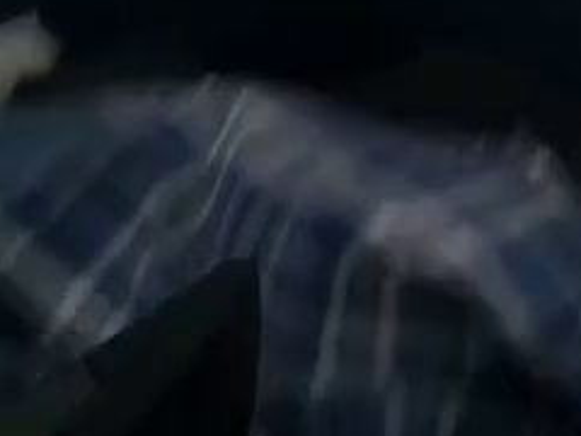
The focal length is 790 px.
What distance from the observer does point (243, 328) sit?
0.306 ft

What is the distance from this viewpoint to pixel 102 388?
0.230 feet

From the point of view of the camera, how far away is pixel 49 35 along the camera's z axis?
0.391 meters

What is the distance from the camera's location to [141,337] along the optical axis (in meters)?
0.082

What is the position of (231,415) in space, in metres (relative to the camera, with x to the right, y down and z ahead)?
(-0.006, 0.022, 0.092)

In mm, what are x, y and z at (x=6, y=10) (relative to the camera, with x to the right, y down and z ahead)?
(-132, -97, 371)

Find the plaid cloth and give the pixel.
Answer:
[296,248]

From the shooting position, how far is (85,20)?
1.295ft

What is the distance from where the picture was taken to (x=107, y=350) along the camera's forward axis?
0.079 metres

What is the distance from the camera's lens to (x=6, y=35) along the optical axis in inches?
14.90

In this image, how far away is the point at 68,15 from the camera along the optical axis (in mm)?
389
